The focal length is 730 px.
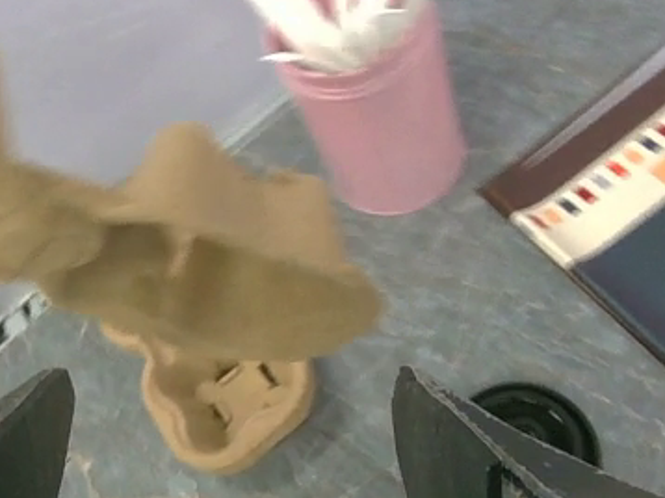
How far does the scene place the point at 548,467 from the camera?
96mm

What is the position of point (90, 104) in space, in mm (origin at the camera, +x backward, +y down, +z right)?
(-609, -124, -208)

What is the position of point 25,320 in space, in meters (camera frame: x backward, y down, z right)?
(-0.626, 0.064, -0.277)

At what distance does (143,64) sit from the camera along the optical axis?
0.618m

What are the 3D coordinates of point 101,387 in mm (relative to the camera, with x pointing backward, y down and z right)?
(-554, 110, -183)

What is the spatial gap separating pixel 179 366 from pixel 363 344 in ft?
0.424

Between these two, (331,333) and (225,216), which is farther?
(331,333)

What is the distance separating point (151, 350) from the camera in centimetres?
48.8

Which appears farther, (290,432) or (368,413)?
(368,413)

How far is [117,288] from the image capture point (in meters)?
0.232

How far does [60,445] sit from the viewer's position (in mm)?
131

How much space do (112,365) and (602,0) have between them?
0.482 m

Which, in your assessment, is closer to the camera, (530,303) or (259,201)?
(259,201)

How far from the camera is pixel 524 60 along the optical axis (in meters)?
0.599

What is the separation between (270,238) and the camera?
0.210 metres

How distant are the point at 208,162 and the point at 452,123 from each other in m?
0.341

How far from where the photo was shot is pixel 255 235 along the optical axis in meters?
0.206

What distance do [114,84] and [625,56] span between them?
403 mm

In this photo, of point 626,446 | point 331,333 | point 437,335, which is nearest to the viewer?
point 331,333

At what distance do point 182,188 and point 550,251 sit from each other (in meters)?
0.361

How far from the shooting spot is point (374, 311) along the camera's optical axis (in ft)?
0.768

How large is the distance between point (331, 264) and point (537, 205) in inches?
13.56

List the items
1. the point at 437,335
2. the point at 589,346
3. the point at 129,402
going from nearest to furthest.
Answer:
the point at 589,346, the point at 437,335, the point at 129,402
